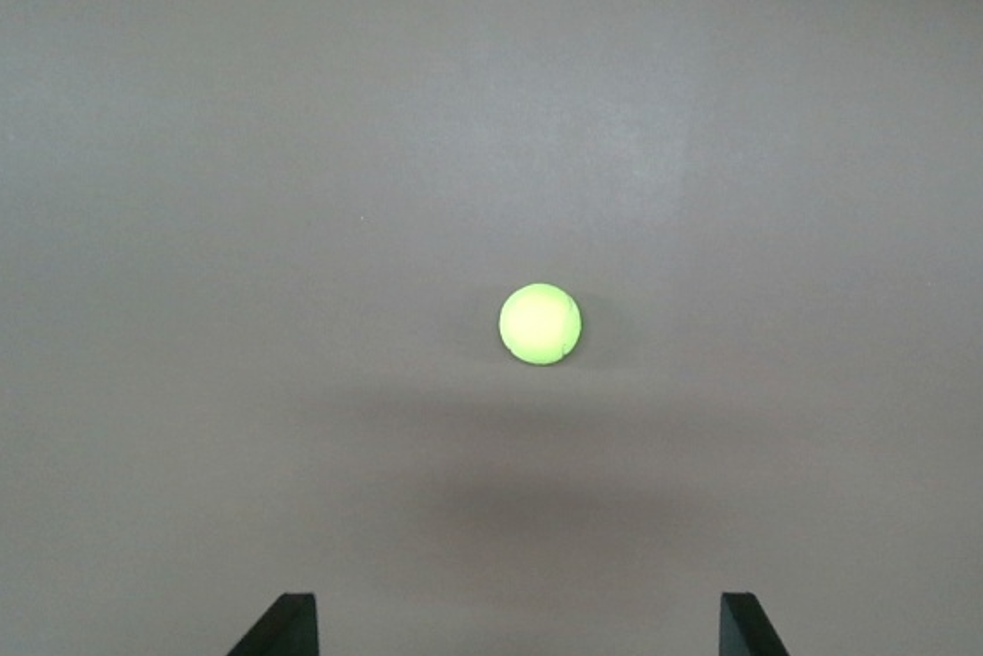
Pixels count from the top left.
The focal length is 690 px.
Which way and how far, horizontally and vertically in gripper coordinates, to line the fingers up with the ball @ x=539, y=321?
It's 0.4 inches left and 1.9 inches up.
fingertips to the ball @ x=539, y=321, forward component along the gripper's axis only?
15.1 inches in the pointing direction.
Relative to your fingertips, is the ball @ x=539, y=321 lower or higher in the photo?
The ball @ x=539, y=321 is higher in the photo.
